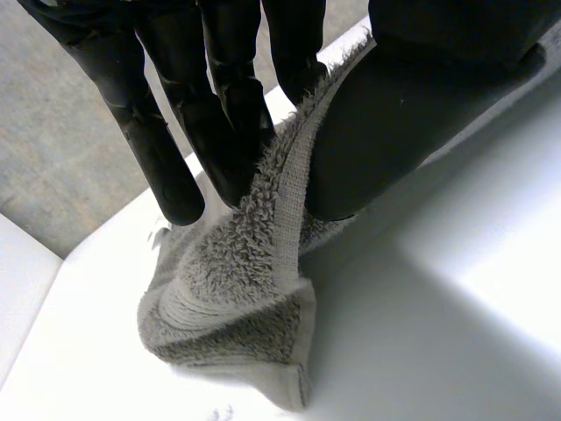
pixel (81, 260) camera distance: 22.7 inches.
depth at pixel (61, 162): 24.3 inches.
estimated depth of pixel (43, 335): 17.1 inches.
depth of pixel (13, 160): 23.3 inches.
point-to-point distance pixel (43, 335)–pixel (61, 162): 12.6 inches.
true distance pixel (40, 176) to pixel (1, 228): 4.2 inches.
